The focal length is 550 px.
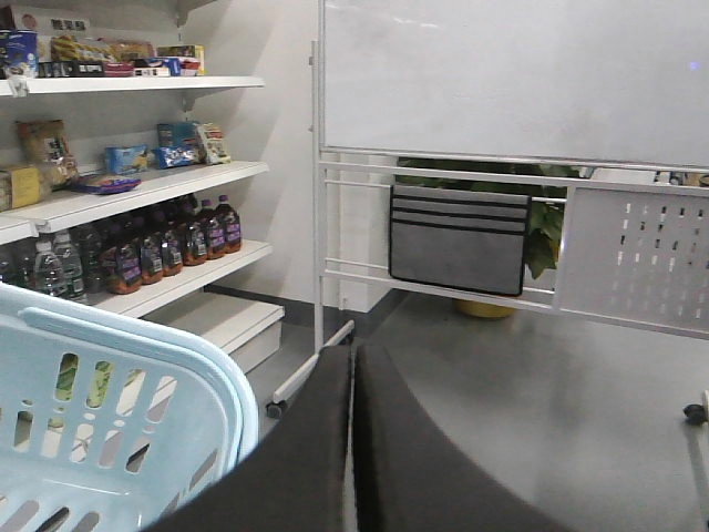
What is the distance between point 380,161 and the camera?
5.902 feet

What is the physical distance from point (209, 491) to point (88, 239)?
5.445ft

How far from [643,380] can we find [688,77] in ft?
3.697

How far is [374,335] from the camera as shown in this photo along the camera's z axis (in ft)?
7.391

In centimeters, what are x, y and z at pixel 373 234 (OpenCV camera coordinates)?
(8.7, -6.1, 213.1)

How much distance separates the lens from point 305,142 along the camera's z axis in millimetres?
2090

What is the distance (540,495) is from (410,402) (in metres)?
1.522

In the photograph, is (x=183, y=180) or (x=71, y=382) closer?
(x=71, y=382)

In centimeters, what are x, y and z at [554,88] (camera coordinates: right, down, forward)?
(50.6, -40.5, 137.0)

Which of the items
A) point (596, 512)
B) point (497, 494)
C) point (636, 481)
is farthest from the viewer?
point (636, 481)

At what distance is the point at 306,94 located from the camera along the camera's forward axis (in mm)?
2041

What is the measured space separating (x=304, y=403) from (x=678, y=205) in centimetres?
147.6

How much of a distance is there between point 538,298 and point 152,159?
137.4 centimetres

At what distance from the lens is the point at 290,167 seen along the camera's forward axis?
2.160 m

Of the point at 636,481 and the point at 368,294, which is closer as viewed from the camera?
the point at 636,481

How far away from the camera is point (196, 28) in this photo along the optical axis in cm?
208.4

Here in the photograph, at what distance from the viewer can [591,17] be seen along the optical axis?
50.99 inches

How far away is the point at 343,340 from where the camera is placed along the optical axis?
2135mm

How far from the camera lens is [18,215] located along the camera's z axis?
4.127ft

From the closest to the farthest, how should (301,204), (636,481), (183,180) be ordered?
(636,481) < (183,180) < (301,204)

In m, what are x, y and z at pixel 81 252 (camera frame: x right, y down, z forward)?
(-0.756, 0.005, 1.545)

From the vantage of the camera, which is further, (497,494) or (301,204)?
(301,204)

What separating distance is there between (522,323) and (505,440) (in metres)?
0.849
